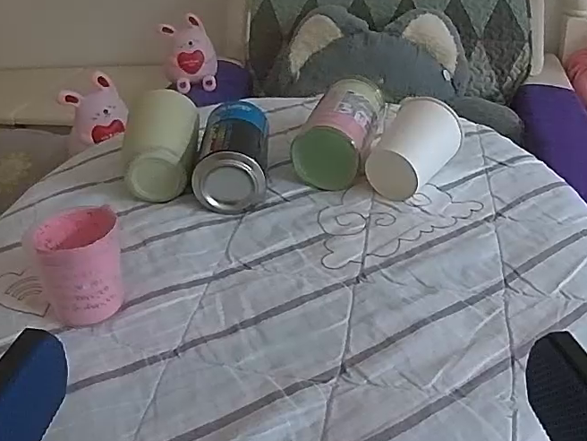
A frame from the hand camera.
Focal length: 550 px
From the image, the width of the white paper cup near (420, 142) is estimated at 6.1 cm.
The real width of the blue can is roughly 5.9 cm.
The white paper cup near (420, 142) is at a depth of 48.3 cm.
